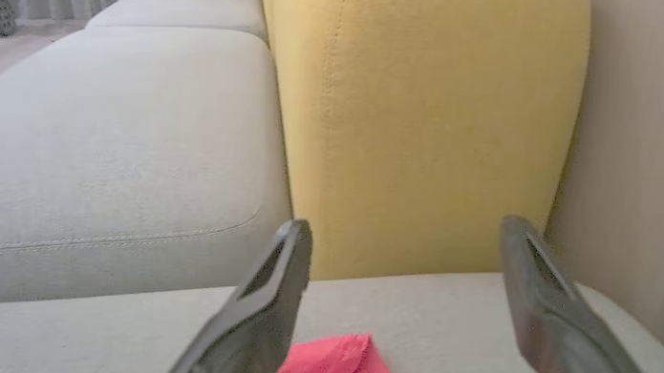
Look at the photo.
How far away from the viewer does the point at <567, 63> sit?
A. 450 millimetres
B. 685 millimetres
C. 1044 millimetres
A
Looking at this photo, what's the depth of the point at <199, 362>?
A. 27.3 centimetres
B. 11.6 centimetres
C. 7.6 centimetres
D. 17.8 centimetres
C
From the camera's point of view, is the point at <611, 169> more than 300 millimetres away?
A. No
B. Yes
B
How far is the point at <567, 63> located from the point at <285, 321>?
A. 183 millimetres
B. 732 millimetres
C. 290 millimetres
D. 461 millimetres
D
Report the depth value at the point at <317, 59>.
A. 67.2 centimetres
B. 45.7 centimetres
B
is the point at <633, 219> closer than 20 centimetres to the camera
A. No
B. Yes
A
